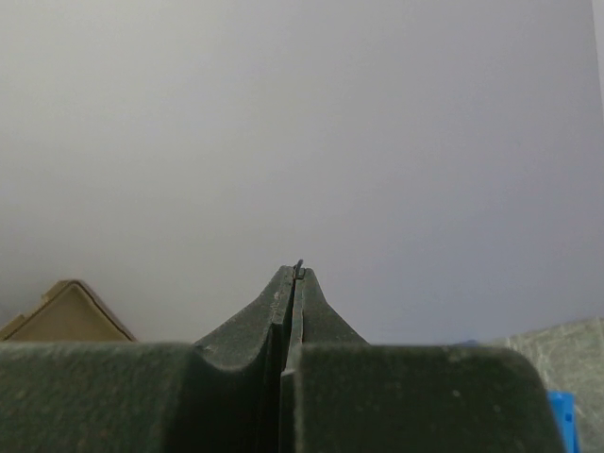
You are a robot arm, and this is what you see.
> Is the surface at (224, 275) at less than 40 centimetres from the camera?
no
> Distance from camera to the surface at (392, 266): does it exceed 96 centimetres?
no
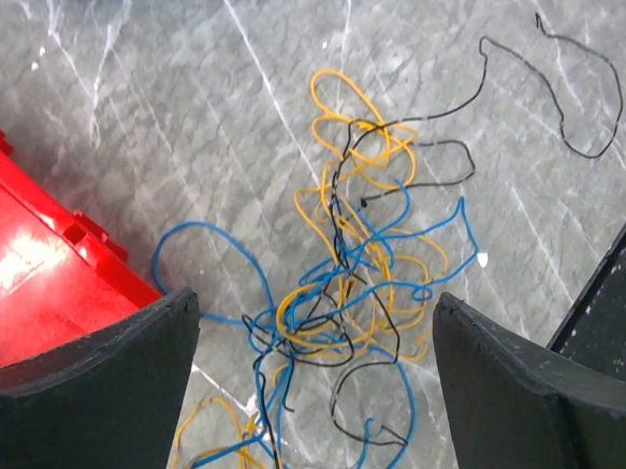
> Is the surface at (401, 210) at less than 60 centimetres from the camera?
yes
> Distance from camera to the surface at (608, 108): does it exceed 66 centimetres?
no
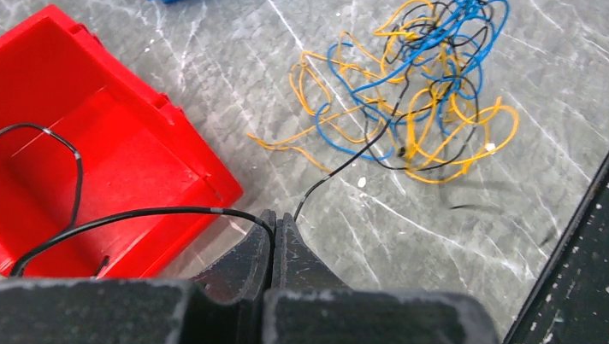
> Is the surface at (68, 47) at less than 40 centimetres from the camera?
yes
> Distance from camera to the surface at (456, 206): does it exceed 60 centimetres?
no
